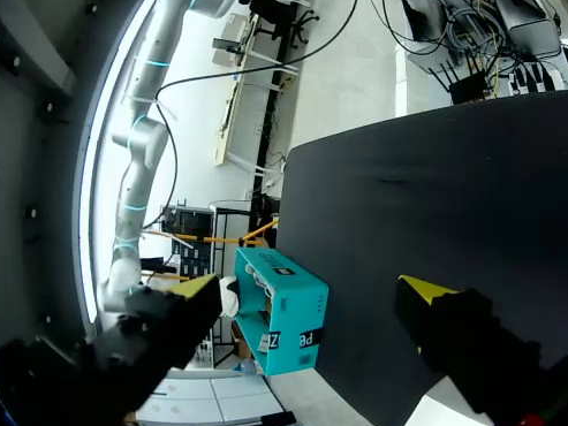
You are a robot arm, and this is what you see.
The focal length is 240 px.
**Question:** Find the real distance, not the image one, between the surface at (501, 142) and the surface at (341, 74).
**Answer:** About 2.07 meters

**Question:** Need to know if the surface at (279, 385) is further from the camera than the surface at (257, 159). Answer yes or no.
**Answer:** No

**Question:** i need the depth for the surface at (501, 142)
**Answer:** About 0.24 meters

**Question:** Would you say the surface at (297, 91) is behind the surface at (341, 74), depth-wise, from the camera's view? Answer yes or no.
**Answer:** Yes

**Question:** How far do you reckon the surface at (279, 385) is from the surface at (257, 159)?
**Answer:** About 3.22 meters

